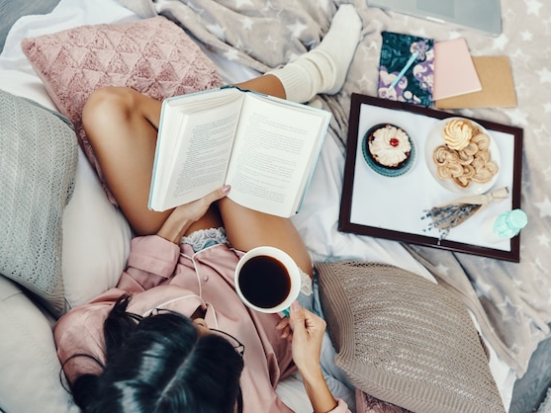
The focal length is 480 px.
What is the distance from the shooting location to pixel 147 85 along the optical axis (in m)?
1.07

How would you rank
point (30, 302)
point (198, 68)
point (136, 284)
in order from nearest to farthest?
point (30, 302) < point (136, 284) < point (198, 68)

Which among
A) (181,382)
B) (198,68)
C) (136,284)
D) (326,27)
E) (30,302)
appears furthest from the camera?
(326,27)

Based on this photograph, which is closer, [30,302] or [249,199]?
[30,302]

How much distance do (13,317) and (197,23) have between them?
847 millimetres

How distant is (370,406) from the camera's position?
2.90 ft

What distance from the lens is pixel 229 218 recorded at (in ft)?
3.33

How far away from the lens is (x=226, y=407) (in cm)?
64

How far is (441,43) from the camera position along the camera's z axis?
4.28 feet

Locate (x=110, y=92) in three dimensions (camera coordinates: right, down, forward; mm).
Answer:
(-325, -225, 940)

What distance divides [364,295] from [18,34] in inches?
41.6

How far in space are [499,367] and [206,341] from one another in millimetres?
773

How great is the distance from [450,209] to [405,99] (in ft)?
1.10

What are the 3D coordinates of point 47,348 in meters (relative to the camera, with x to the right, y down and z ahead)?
(-0.33, 0.21, 0.70)

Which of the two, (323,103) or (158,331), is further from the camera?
(323,103)

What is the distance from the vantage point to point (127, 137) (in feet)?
3.07

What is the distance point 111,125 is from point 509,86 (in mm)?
1015

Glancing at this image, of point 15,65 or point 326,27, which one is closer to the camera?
point 15,65

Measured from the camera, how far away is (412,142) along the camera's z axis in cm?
111

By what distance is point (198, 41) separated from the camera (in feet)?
4.09

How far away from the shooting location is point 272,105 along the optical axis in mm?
846

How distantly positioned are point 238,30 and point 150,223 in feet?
1.89

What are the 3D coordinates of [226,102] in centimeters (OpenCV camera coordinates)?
(-8, -18, 82)
